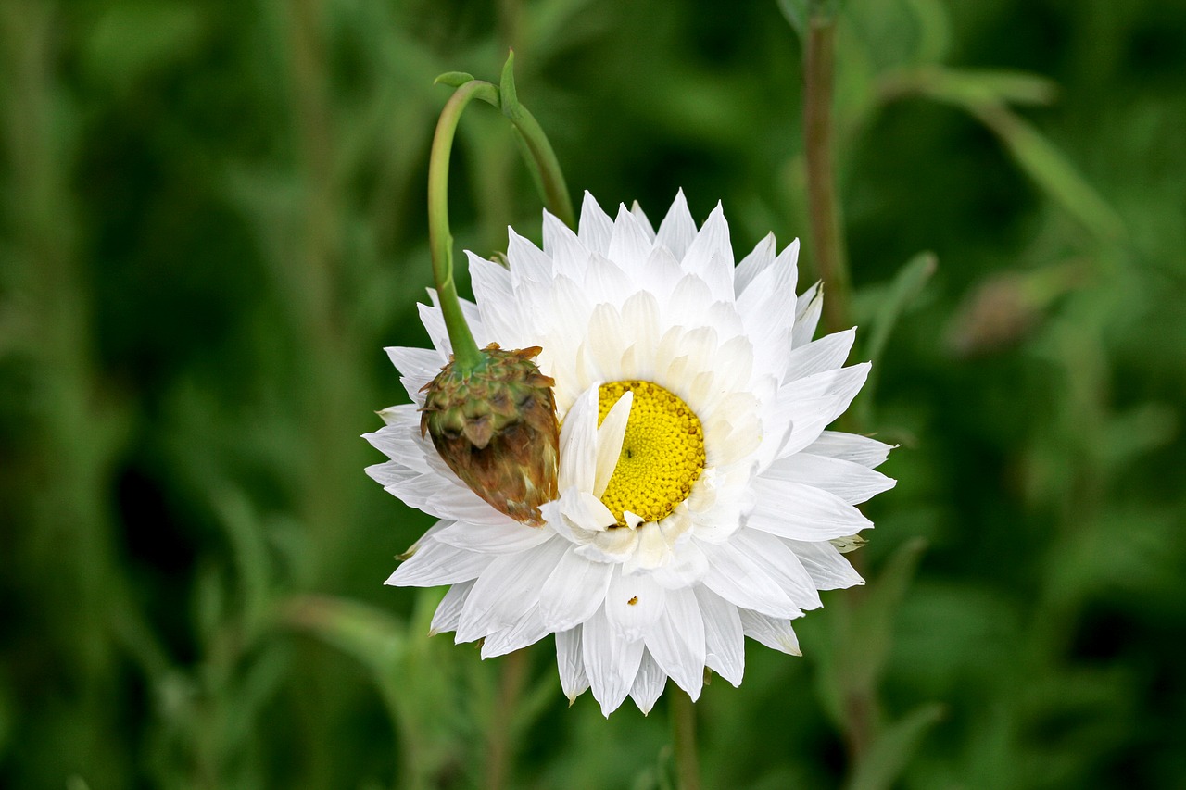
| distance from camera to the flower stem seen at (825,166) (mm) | 191 |
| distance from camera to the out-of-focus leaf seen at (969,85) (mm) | 218 |
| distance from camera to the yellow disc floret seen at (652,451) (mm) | 173 |
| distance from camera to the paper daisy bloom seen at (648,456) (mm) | 173 |
